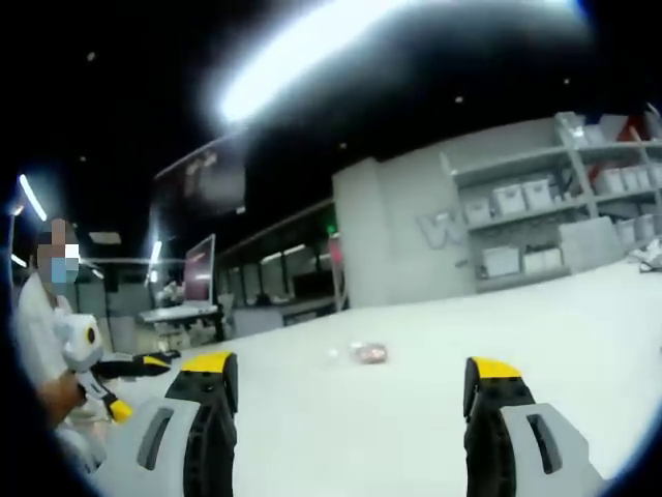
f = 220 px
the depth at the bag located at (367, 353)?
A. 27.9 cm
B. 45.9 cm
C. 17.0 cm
B

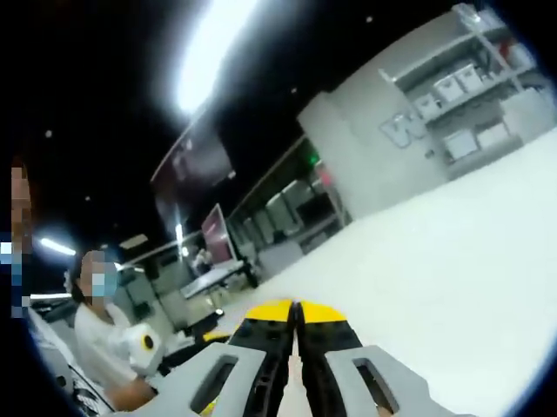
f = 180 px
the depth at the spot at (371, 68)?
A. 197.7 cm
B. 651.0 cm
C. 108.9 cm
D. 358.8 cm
A

